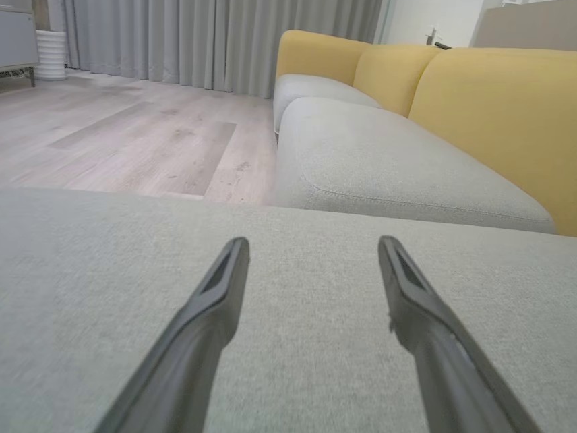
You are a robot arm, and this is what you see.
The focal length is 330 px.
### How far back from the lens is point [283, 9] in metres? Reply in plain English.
About 3.14 m from the camera.

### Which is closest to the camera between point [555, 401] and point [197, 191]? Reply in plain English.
The nearer one is point [555, 401].

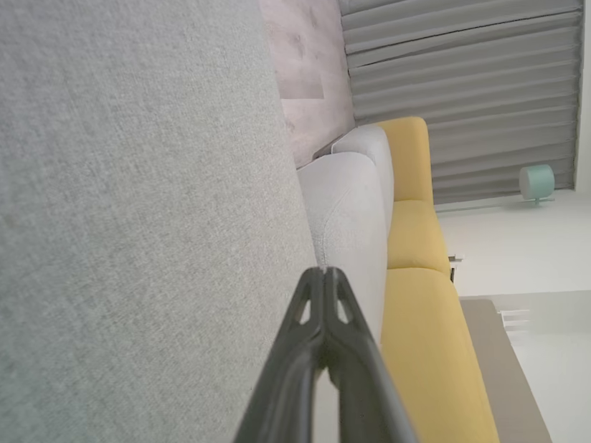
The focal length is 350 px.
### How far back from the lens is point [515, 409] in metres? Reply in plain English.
About 1.14 m from the camera.

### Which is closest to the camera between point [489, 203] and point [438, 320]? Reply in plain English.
The nearer one is point [438, 320].

